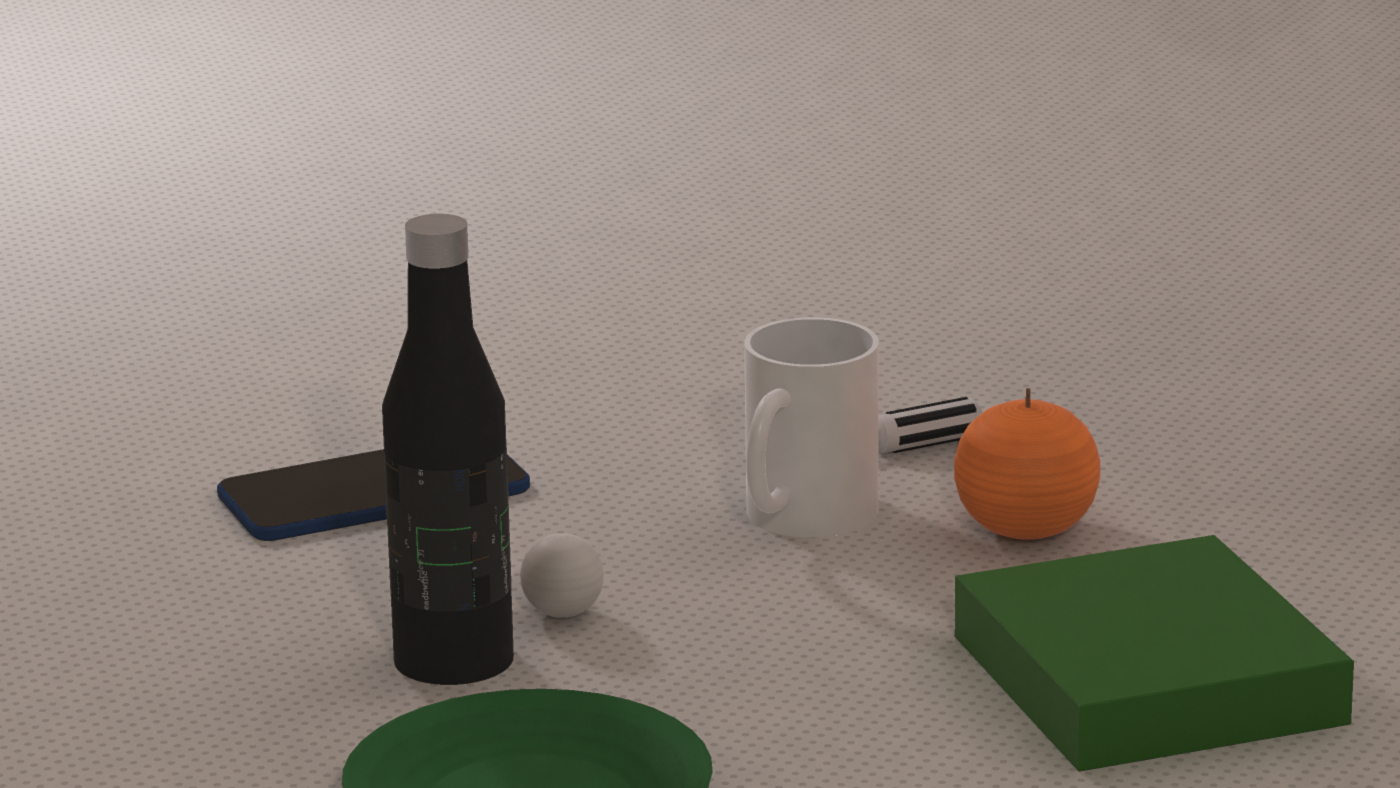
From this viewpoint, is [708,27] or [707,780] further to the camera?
[708,27]

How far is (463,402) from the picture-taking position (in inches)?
82.16

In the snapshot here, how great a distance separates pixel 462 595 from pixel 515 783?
0.414 feet

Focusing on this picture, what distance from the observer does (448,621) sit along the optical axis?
212.4 cm

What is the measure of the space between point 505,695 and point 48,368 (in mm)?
561

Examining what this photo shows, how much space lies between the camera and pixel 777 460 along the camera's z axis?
7.493ft

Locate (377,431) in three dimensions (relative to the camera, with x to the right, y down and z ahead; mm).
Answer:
(-182, 21, 2439)

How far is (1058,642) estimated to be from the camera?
6.859 ft

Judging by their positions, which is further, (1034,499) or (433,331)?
(1034,499)

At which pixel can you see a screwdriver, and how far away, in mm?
[926, 424], 2394 mm

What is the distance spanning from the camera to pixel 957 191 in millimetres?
2796

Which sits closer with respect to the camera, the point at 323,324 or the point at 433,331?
the point at 433,331

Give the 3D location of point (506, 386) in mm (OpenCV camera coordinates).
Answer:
(-112, -4, 2498)

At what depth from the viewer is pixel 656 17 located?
3.154 meters

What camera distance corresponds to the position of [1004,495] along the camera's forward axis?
2.252 metres

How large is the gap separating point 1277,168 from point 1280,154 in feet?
0.092

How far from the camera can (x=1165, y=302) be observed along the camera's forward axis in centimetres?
260.6

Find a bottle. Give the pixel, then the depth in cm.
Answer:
[446,475], 209.5 cm

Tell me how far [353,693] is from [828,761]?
24.5 cm
